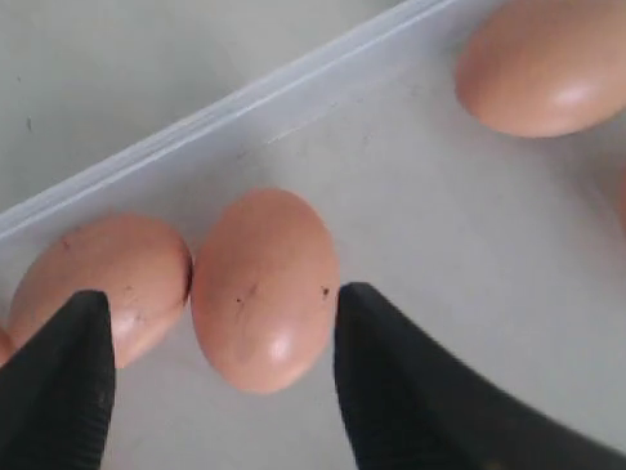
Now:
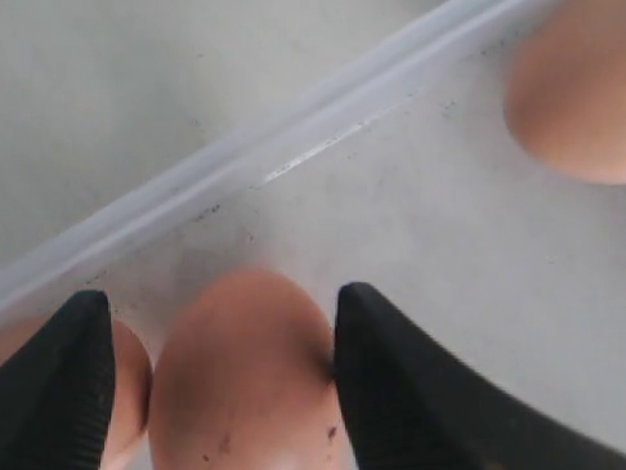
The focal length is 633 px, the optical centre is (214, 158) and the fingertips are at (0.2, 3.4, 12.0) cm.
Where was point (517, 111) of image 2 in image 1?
[463, 85]
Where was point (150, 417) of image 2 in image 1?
[191, 288]
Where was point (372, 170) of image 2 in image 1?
[358, 130]
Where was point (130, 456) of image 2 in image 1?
[175, 319]
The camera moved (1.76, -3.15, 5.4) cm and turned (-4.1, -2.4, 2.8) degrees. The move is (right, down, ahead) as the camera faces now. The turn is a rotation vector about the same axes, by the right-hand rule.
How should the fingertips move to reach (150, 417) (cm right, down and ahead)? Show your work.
Same point in image 1: (191, 288)
Lens distortion: small
With the camera's turn undone = (191, 288) rotated by (4.1, 2.4, -2.8) degrees = (223, 242)
Shift in y = 242 − 417 = -175 px
Pixels from centre = 242 − 158 = 84 px
Depth = (focal length × move down − pixels from centre × move ahead) ÷ shift = (633 × (-3.15) − 84 × 5.4) ÷ (-175) = (-1993.95 − 453.6) ÷ (-175) = -2447.55 ÷ (-175) = 14.0 cm
Right of the camera = (x − centre x) × depth ÷ focal length = (150 − 214) × 14.0 ÷ 633 = -1.4 cm
Down from the camera = (y − centre y) × depth ÷ focal length = (417 − 158) × 14.0 ÷ 633 = 5.7 cm
Offset = (right, down, depth) − fingertips = (-1.4, 5.7, 14.0) − (0.2, 3.4, 12.0) = (-1.6, 2.3, 2.0) cm
Between the fingers? no
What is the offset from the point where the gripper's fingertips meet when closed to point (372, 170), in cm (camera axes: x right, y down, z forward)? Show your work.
Same point in image 1: (358, 130)
Lens distortion: small
With the camera's turn undone = (358, 130) rotated by (4.1, 2.4, -2.8) degrees = (384, 76)
Shift in y = 76 − 170 = -94 px
Pixels from centre = 76 − 158 = -82 px
Depth = (focal length × move down − pixels from centre × move ahead) ÷ shift = (633 × (-3.15) − (-82) × 5.4) ÷ (-94) = (-1993.95 − (-442.8)) ÷ (-94) = -1551.15 ÷ (-94) = 16.5 cm
Right of the camera = (x − centre x) × depth ÷ focal length = (372 − 214) × 16.5 ÷ 633 = 4.1 cm
Down from the camera = (y − centre y) × depth ÷ focal length = (170 − 158) × 16.5 ÷ 633 = 0.3 cm
Offset = (right, down, depth) − fingertips = (4.1, 0.3, 16.5) − (0.2, 3.4, 12.0) = (3.9, -3.1, 4.5) cm
Between the fingers? no
